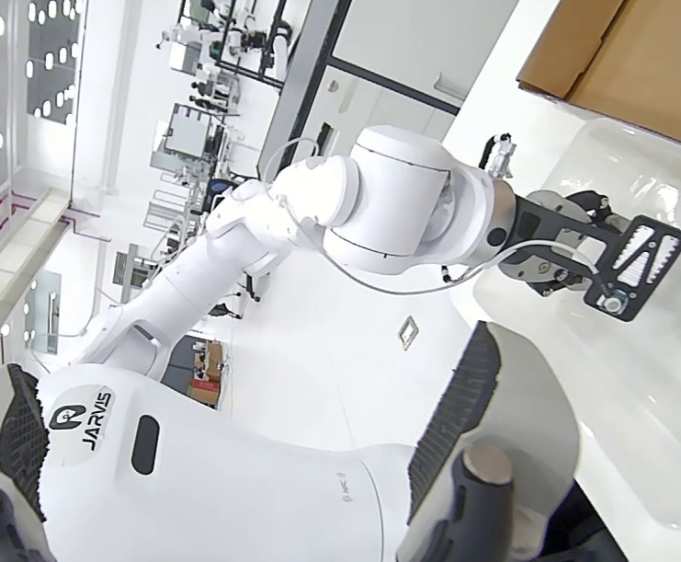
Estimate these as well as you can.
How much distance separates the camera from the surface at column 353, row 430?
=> approx. 93.6in
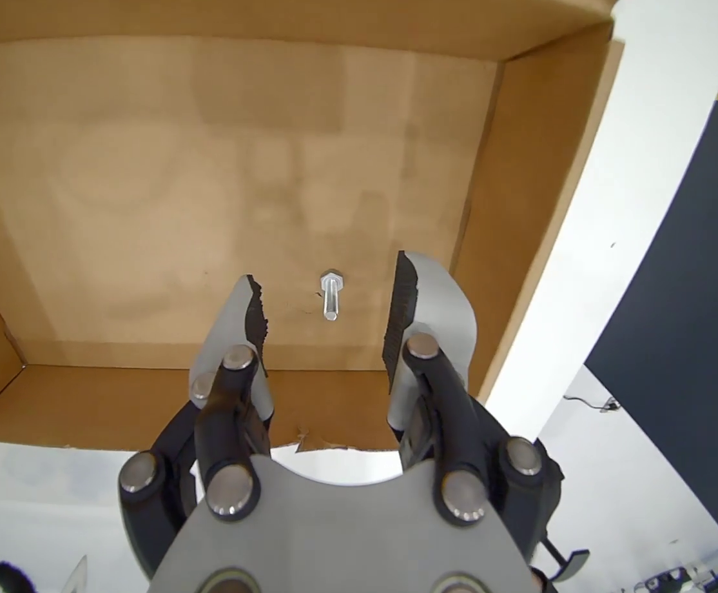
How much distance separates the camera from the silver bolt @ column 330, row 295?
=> approx. 7.0in
